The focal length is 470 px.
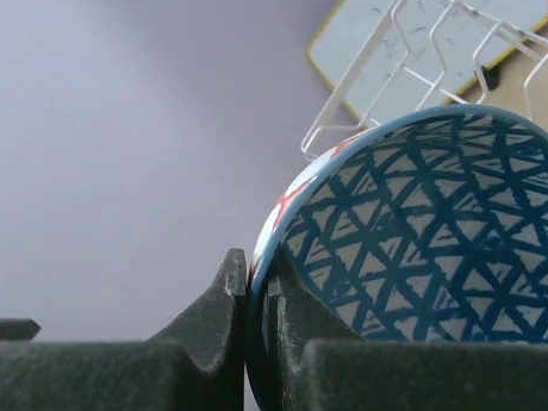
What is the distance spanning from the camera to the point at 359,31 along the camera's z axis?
67.5 centimetres

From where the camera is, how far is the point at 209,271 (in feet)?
2.399

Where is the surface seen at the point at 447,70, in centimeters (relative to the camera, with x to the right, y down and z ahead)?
(22.5, -17.5, 61.2)

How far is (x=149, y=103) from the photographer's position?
70.4cm

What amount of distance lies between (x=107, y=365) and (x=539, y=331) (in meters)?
0.179

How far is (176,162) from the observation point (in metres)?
0.716

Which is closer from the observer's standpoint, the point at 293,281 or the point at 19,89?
the point at 293,281

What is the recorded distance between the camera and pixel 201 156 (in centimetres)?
72.3

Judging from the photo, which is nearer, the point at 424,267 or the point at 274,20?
the point at 424,267

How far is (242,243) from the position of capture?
741mm

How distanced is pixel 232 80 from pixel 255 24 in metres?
0.096

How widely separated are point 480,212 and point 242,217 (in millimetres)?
576

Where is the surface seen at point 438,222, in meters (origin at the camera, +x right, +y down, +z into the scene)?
(0.063, 0.006, 0.180)

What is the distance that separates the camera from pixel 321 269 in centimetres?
16.5

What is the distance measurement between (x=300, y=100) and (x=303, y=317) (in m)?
0.690

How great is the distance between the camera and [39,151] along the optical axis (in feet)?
2.210

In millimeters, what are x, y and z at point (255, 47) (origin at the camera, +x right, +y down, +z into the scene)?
(-29, -248, 735)

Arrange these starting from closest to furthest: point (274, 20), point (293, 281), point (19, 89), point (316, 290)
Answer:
point (293, 281)
point (316, 290)
point (19, 89)
point (274, 20)

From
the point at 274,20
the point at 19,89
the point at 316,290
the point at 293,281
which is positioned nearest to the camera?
the point at 293,281

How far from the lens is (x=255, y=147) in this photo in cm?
74.0

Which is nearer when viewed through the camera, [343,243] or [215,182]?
[343,243]

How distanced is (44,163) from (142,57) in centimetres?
21.4

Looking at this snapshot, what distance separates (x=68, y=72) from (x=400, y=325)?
657 millimetres
